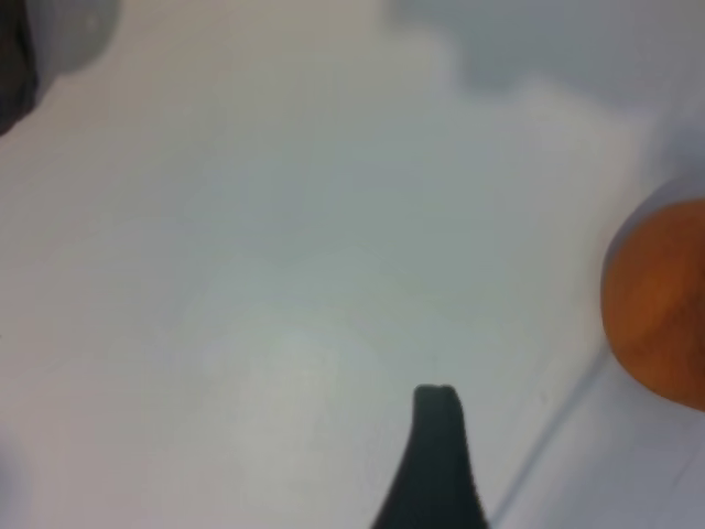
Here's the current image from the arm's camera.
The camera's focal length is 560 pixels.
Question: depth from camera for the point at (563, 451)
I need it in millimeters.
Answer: roughly 267 millimeters

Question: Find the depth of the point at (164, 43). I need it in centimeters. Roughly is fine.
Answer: roughly 26 centimeters

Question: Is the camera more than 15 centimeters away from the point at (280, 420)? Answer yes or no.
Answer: yes

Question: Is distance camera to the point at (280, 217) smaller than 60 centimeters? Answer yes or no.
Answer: yes

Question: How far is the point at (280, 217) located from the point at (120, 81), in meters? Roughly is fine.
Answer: roughly 0.10 meters

